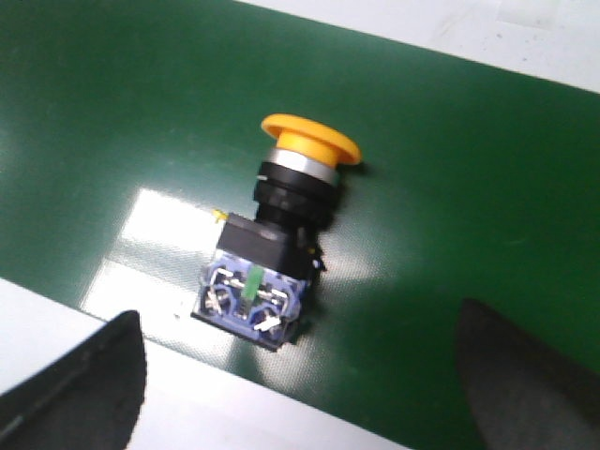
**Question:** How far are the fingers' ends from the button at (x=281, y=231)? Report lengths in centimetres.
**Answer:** 4.8cm

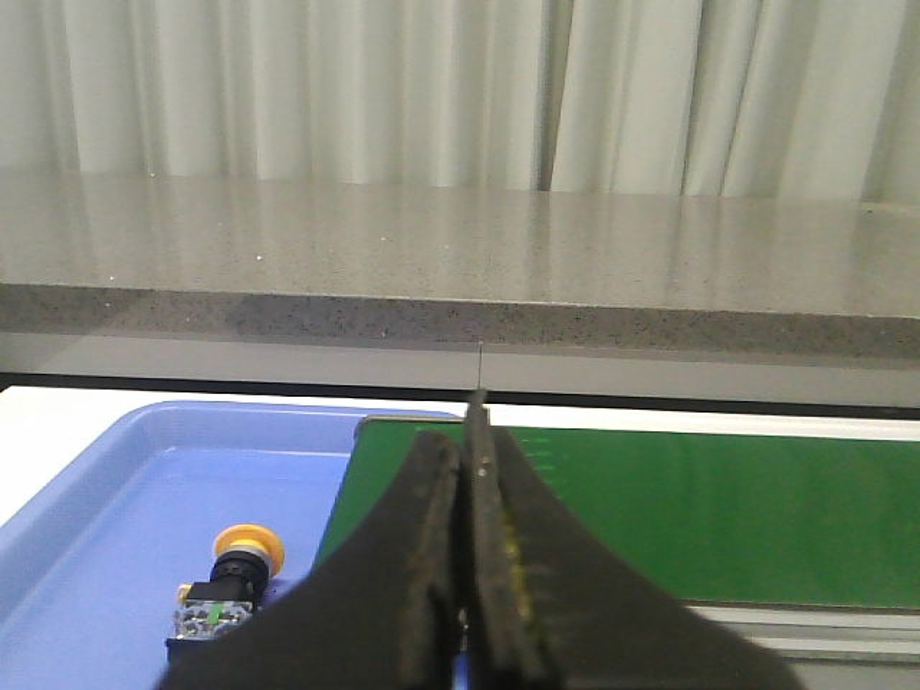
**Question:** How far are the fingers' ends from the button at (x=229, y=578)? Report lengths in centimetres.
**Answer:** 27.2cm

